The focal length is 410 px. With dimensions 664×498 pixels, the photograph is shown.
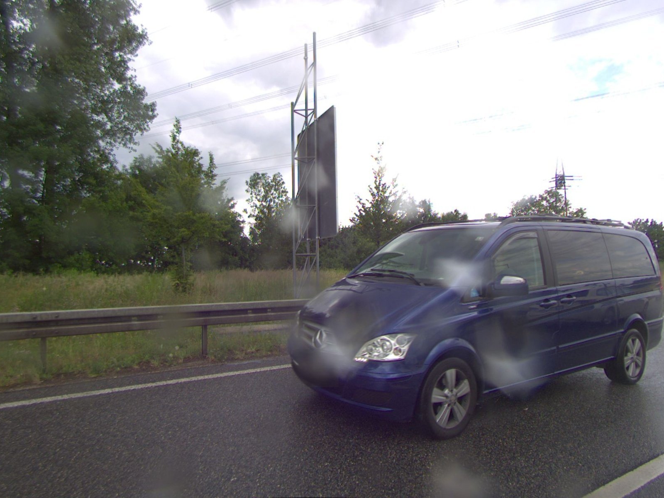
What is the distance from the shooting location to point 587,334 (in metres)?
4.59

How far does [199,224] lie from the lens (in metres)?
14.0

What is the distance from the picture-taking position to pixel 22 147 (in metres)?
23.2

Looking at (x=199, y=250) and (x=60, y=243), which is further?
(x=199, y=250)

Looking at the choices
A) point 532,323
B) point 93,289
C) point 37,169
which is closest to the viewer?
point 532,323

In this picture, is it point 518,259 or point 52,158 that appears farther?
point 52,158

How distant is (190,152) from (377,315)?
10.8 m

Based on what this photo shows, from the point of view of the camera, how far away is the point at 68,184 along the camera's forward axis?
24911 mm

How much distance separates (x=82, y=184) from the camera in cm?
2593

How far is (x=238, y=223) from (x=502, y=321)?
101 ft

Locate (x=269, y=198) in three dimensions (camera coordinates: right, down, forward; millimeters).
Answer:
(-5808, -4498, 37350)

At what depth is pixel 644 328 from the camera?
5.46 meters

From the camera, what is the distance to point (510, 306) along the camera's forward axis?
4024 mm

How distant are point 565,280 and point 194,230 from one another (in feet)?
40.1

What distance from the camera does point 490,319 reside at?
151 inches

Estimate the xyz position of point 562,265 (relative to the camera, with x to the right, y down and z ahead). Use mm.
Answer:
(2441, 166, 4480)

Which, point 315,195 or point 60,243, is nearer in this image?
point 315,195

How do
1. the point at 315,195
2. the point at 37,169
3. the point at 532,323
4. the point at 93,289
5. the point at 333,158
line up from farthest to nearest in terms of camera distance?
1. the point at 37,169
2. the point at 93,289
3. the point at 315,195
4. the point at 333,158
5. the point at 532,323

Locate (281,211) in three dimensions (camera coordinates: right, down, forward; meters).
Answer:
(-5.36, -3.86, 42.89)

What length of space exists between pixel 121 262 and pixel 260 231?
11503 mm

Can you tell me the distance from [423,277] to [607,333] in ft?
7.10

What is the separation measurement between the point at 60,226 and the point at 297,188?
2132 cm

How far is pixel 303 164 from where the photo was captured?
898 centimetres
